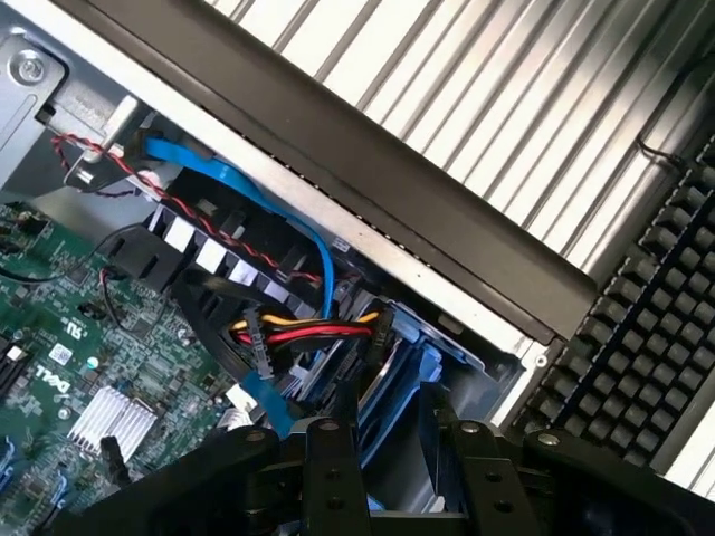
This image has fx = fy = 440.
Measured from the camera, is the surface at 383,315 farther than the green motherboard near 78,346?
no

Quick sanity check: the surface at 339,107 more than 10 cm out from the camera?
yes

